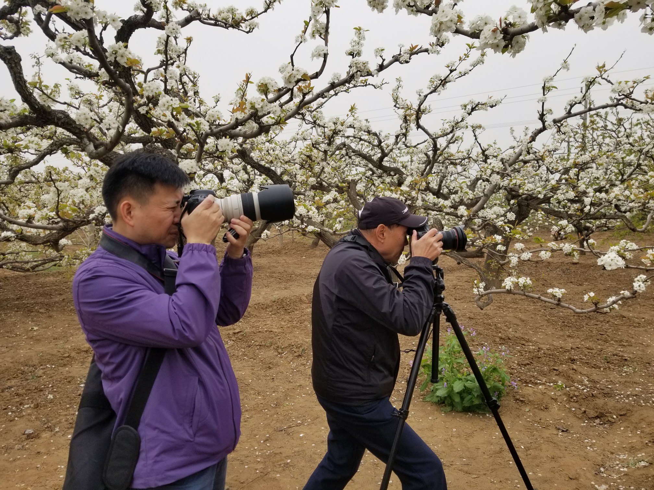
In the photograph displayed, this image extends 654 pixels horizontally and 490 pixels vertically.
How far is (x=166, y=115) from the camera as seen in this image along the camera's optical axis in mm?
2811

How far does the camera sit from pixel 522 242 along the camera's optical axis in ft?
48.1

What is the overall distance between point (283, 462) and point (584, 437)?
236cm

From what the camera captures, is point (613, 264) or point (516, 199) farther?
point (516, 199)

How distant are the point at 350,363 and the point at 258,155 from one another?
709 cm

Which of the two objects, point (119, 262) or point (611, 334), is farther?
point (611, 334)

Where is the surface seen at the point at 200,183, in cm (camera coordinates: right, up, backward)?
(-159, 77, -518)

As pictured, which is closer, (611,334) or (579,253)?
(579,253)

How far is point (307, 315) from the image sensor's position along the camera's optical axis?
650cm

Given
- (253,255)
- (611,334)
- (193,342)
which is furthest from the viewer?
(253,255)

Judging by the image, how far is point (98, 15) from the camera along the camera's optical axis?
2.45 metres

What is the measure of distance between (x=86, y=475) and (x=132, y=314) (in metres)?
0.48

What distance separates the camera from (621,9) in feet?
4.65

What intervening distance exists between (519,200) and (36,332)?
7.60m

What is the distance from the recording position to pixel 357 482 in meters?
2.82

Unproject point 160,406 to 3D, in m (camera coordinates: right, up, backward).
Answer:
(-0.48, -0.47, -1.19)

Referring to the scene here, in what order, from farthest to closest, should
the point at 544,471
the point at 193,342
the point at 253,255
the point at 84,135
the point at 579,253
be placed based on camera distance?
the point at 253,255
the point at 579,253
the point at 84,135
the point at 544,471
the point at 193,342

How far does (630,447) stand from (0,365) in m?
6.18

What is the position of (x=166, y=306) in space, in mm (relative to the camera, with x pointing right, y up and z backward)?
(-456, -174, -1172)

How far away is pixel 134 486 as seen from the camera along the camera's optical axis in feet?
3.82

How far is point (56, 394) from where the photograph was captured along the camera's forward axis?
13.3 ft

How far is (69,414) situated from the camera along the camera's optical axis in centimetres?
373

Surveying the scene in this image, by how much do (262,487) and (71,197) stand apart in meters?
3.36
